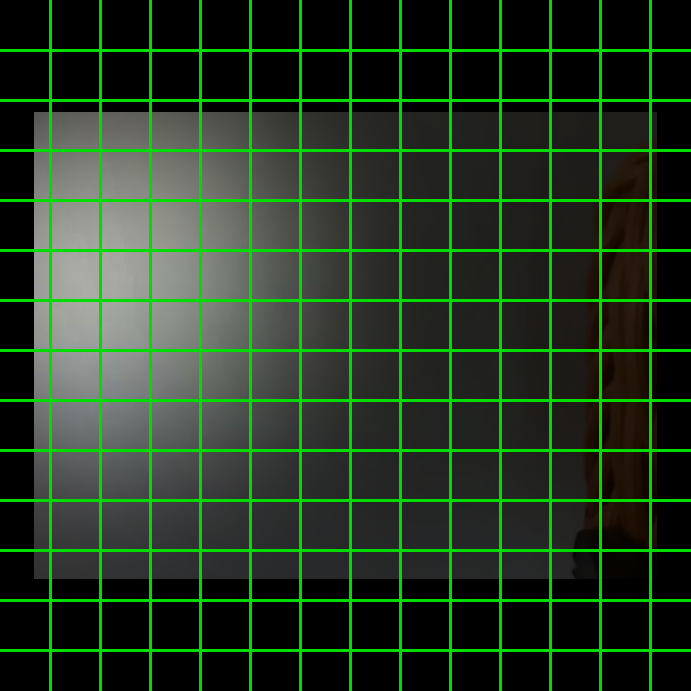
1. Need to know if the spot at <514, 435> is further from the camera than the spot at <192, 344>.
Yes.
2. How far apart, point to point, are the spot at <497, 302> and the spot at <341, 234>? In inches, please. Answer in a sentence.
It comes to 2.3 in.
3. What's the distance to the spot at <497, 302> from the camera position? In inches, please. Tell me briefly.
Roughly 9.7 in from the viewpoint.
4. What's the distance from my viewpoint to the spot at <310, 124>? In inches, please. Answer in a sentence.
The camera is 8.5 in from the spot at <310, 124>.
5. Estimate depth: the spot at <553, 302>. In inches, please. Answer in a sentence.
I'd say 9.9 in.
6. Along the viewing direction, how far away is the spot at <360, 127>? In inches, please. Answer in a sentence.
I'd say 8.7 in.
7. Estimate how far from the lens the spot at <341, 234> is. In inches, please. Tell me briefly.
Depth: 8.9 in.
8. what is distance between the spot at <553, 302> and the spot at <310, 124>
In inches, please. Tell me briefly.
roughly 3.9 in
